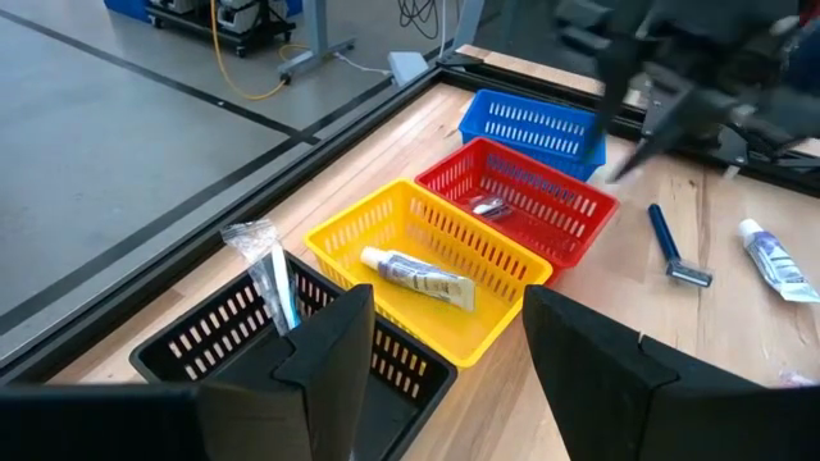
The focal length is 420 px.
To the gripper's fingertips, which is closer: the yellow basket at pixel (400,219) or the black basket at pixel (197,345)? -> the black basket
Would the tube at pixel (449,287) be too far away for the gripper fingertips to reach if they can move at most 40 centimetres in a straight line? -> no
